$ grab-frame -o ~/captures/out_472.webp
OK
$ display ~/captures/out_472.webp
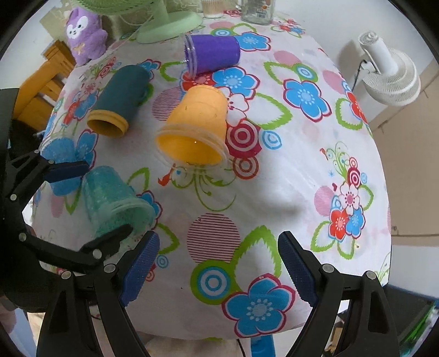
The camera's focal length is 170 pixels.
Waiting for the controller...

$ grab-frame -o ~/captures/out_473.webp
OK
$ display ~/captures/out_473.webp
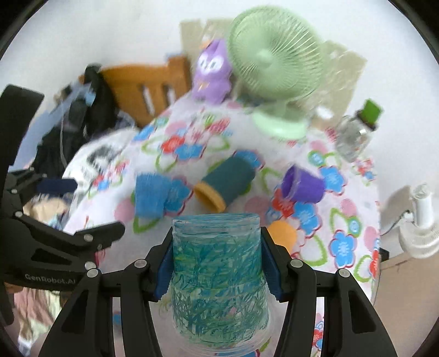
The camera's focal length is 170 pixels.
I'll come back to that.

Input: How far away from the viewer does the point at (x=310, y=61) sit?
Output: 19.6 centimeters
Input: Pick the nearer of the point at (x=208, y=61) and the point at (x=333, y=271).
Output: The point at (x=333, y=271)
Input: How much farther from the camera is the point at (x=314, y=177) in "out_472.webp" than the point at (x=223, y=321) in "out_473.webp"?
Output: 10.9 centimeters
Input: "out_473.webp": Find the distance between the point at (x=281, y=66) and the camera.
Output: 23.2 centimeters
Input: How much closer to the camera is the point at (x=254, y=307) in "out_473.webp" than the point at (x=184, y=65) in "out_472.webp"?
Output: 15.2 centimeters
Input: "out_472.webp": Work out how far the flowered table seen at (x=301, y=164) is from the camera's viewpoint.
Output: 18.6 centimeters
